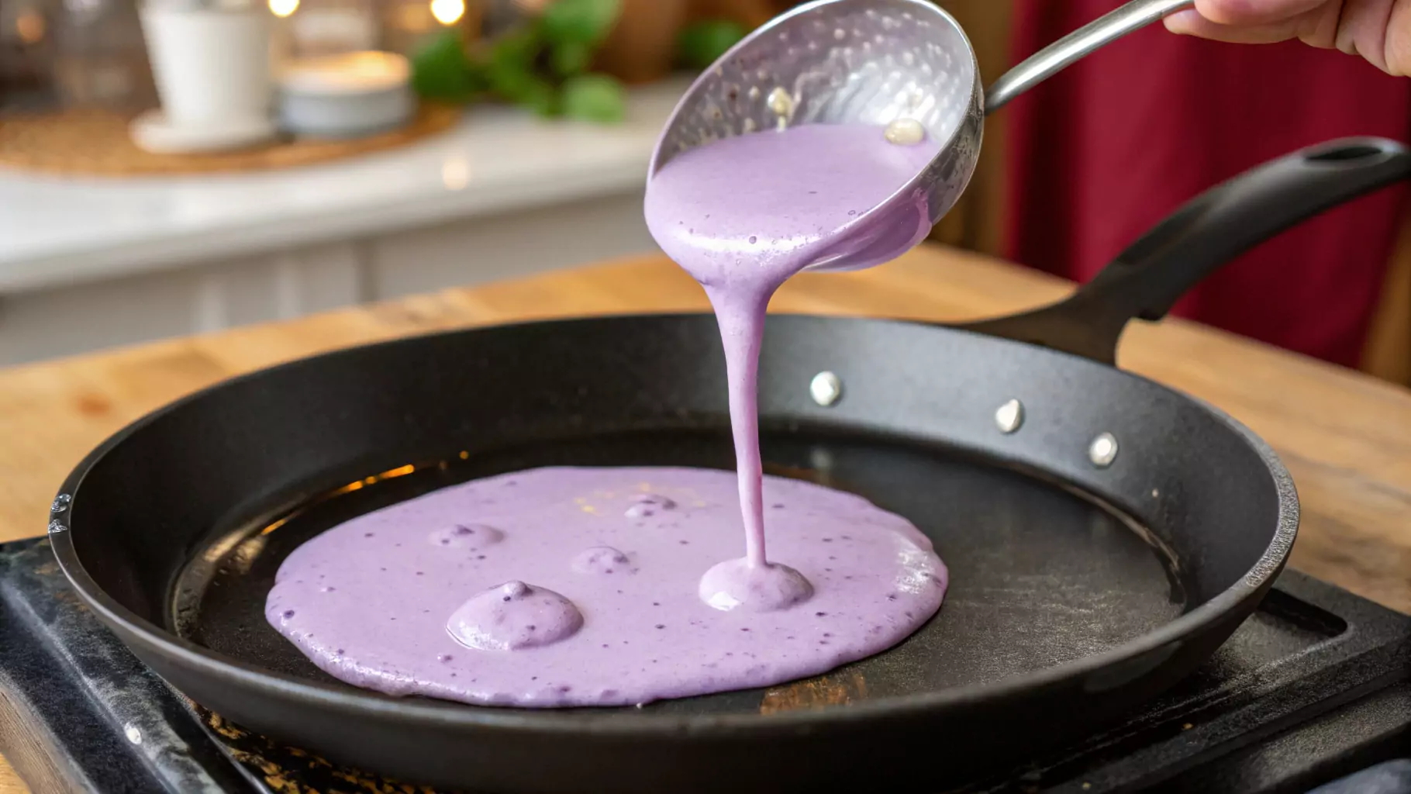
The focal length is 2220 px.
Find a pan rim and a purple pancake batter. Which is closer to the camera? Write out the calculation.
Pan rim: at (641, 718), depth: about 44.3 cm
Purple pancake batter: at (593, 587), depth: about 57.0 cm
Compare the depths: 44.3 < 57.0
Closer: pan rim
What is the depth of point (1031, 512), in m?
0.625
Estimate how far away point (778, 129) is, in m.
0.610
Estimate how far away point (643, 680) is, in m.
0.523
